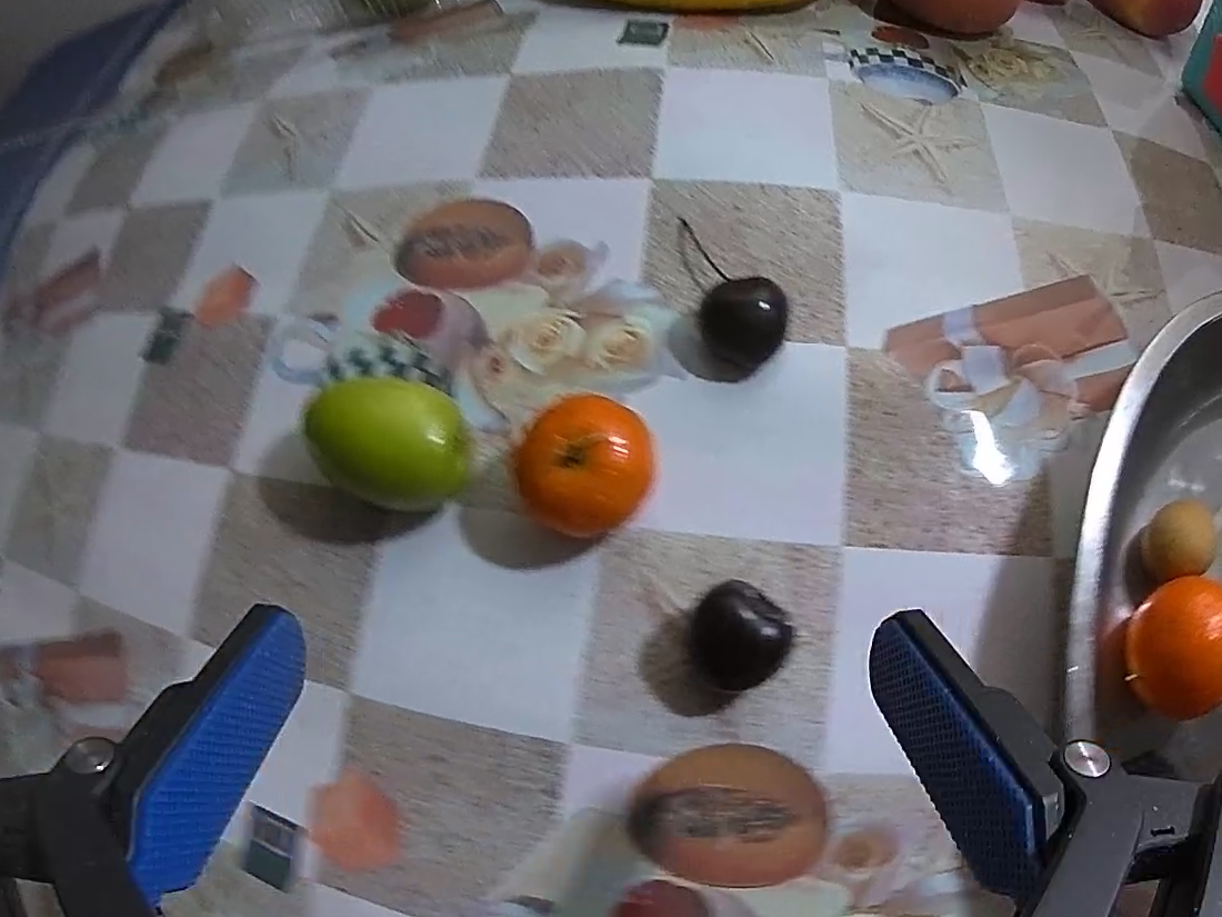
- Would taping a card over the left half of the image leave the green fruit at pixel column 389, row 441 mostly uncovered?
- no
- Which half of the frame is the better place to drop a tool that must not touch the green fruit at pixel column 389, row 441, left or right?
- right
